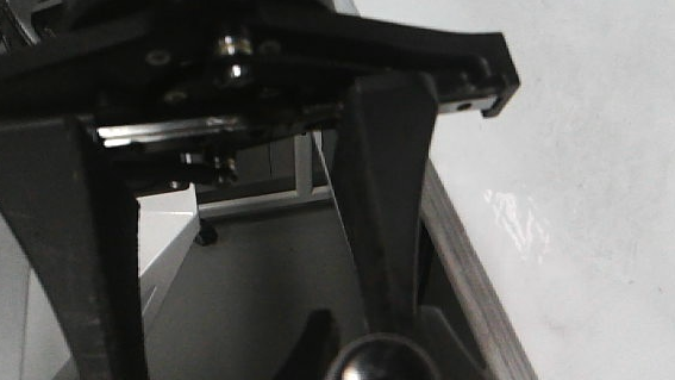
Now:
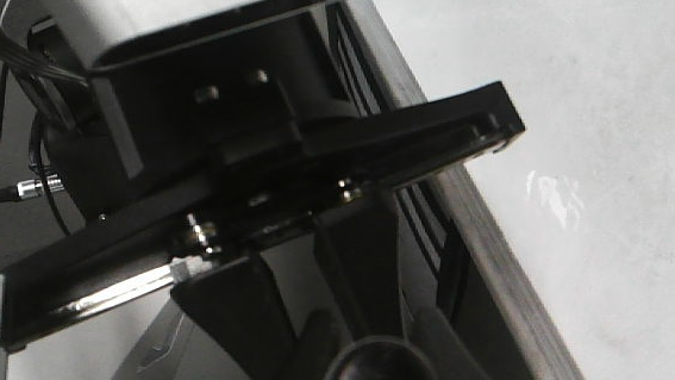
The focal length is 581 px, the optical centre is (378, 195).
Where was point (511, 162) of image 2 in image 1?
[477, 166]
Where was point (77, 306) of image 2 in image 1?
moved
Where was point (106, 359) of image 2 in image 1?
hidden
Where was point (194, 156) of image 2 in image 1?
moved
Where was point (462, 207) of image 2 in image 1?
[430, 204]
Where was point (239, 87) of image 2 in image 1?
moved
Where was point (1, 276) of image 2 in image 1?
moved
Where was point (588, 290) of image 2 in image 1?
[537, 281]
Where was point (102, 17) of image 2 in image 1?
moved
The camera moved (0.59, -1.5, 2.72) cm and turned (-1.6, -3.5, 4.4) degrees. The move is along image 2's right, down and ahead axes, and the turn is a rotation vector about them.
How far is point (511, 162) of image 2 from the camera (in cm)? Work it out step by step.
In image 1: (477, 166)
Lens distortion: small
Corrected for the turn = (477, 166) rotated by (1.6, 3.5, -4.4) degrees = (511, 140)
Disparity in y = 140 - 162 = -22 px
Pixels from centre = 140 - 195 = -55 px
Depth = (focal length · move down - pixels from centre · move ahead) / disparity = (581 · (-1.5) - (-55) · 2.72) / (-22) = (-871.5 - (-149.6)) / (-22) = -721.9 / (-22) = 32.8 cm
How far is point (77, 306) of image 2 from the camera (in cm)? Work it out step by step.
In image 1: it moved, so can't triangulate
Estimated depth ≈ 14.2 cm
